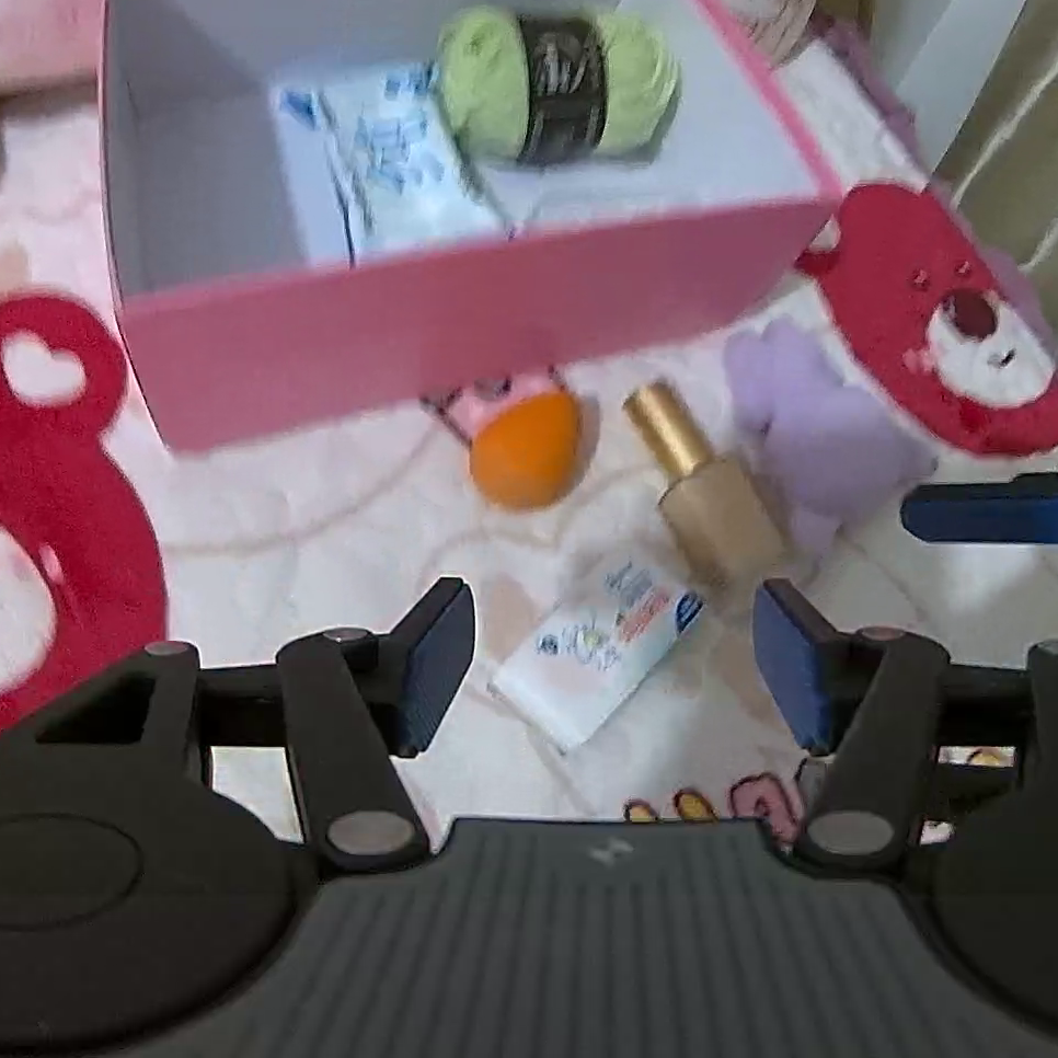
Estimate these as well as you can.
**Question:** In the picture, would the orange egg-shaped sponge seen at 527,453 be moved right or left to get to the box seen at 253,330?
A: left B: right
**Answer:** A

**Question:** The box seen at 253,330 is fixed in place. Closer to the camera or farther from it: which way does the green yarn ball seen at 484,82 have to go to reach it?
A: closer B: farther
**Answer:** A

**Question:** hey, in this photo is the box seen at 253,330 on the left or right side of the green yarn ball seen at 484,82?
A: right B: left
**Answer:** B

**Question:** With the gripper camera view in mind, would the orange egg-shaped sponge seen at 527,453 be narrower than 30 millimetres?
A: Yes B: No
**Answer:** B

